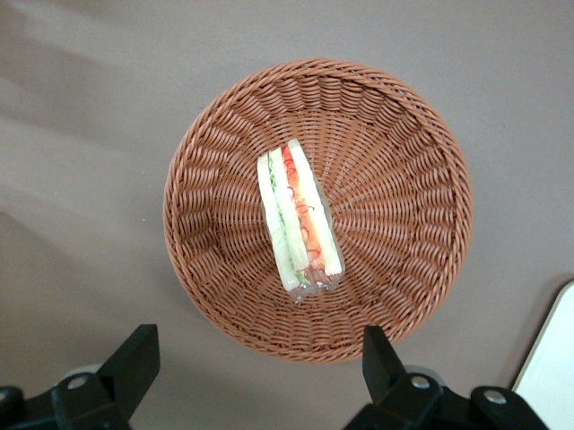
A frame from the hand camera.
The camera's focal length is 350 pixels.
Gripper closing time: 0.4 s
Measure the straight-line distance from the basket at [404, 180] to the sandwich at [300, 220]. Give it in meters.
Roughly 0.142 metres

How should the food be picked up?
Grip it gently by its sides so the soft bread and filling aren't crushed.

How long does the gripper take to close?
The gripper takes 0.4 s to close.

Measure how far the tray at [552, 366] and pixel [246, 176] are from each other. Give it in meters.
Roughly 0.413 metres

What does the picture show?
A wrapped sandwich lies in a round woven basket on a grey surface, with black gripper fingers at the bottom edge and part of a pale object at the right.

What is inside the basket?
A wrapped sandwich

